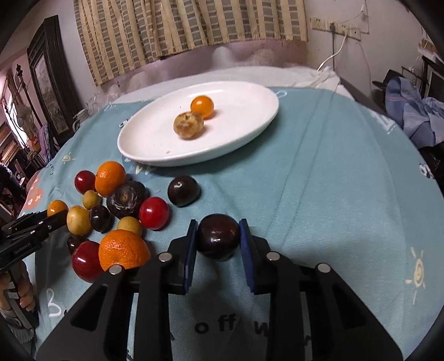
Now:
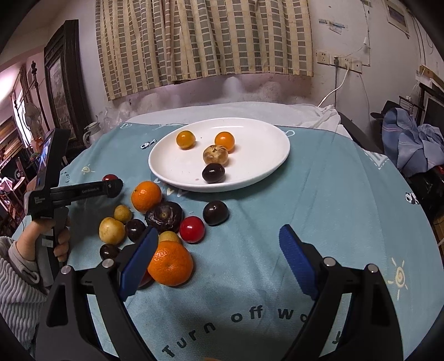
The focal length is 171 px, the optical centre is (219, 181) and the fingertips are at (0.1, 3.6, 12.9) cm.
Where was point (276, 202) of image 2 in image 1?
[262, 173]
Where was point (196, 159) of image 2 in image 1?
[170, 131]
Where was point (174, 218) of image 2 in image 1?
[134, 200]
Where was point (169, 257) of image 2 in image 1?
[117, 251]
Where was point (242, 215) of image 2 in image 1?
[217, 192]
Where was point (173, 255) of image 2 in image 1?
[121, 248]
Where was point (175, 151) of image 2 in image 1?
[150, 125]
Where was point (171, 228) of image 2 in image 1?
[131, 213]
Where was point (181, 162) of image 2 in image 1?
[155, 135]
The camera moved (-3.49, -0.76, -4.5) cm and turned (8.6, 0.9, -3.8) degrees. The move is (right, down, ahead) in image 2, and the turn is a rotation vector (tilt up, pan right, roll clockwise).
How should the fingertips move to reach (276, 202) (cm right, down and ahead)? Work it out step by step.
In image 1: (262, 173)
Lens distortion: too large to triangulate
Depth by eye ≈ 21.3 cm
Right of the camera ≈ 7.3 cm
Down from the camera ≈ 2.8 cm
From the fingertips = (right, down, depth) − fingertips = (7.3, 2.8, 21.3) − (0.1, 3.6, 12.9) = (7.2, -0.8, 8.4) cm
Between the fingers? no
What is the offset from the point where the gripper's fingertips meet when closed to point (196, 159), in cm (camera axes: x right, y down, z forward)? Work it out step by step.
In image 1: (170, 131)
Lens distortion: small
Without the rotation = (170, 131) rotated by (-8.6, -0.9, 3.8) degrees = (171, 155)
Disparity in x = 171 − 196 = -25 px
Pixels from centre = 171 − 219 = -48 px
Depth = (focal length × move right − pixels from centre × move ahead) ÷ disparity = (171 × (-3.49) − (-48) × (-4.5)) ÷ (-25) = (-596.79 − 216) ÷ (-25) = -812.79 ÷ (-25) = 32.5 cm
Right of the camera ≈ -4.6 cm
Down from the camera ≈ -4.2 cm
From the fingertips = (right, down, depth) − fingertips = (-4.6, -4.2, 32.5) − (0.1, 3.6, 12.9) = (-4.7, -7.8, 19.6) cm
Between the fingers? no
